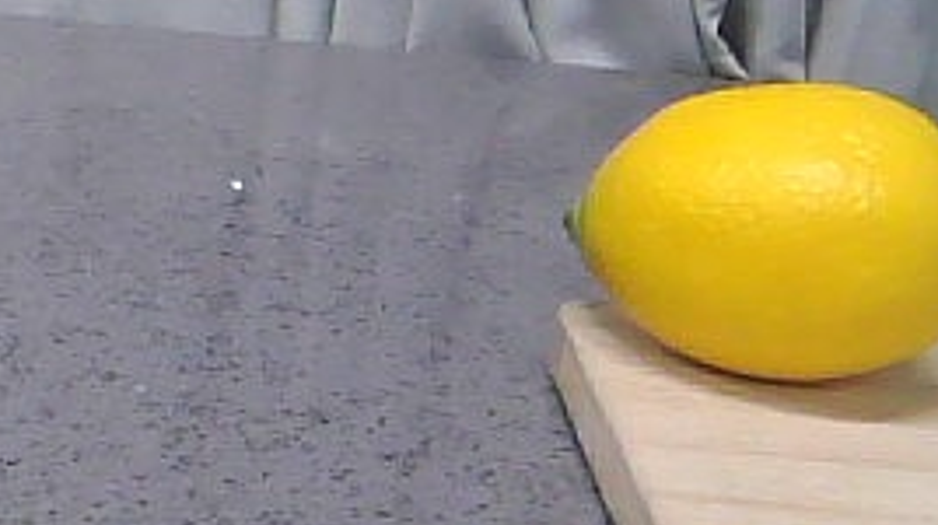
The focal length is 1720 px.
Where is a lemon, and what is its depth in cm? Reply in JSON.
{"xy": [792, 232], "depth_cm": 36.1}
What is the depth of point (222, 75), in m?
0.68
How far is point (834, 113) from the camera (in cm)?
37.5
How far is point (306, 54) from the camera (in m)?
0.72
